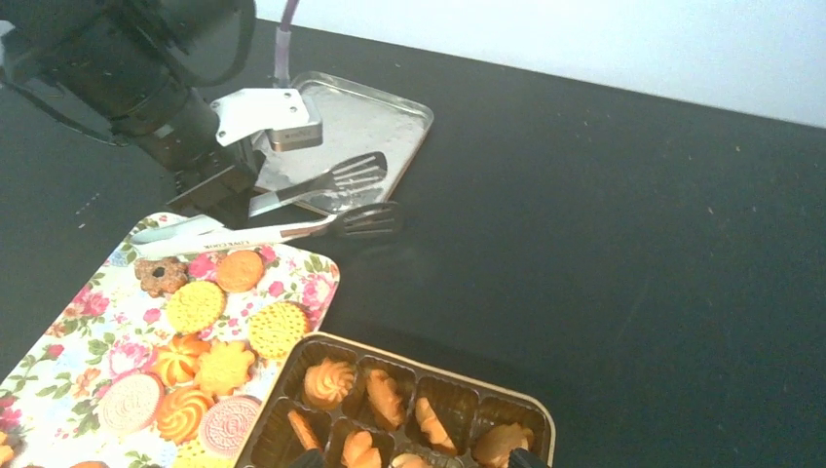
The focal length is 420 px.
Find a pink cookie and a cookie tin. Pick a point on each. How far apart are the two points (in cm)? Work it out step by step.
Pink cookie: at (130, 402), depth ≈ 31.2 cm
Cookie tin: at (474, 405), depth ≈ 27.9 cm
Offset across the image ≈ 25.3 cm
Depth offset = 31.2 - 27.9 = 3.3 cm
Straight-line distance = √(offset across the image² + depth offset²) = √(25.3² + 3.3²) = 25.5 cm
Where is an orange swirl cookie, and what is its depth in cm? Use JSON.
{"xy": [187, 404], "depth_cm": 30.5}
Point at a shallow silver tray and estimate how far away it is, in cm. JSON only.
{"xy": [377, 121], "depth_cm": 49.7}
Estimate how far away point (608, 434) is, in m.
0.306
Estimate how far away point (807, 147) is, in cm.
46.8
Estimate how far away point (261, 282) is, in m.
0.378
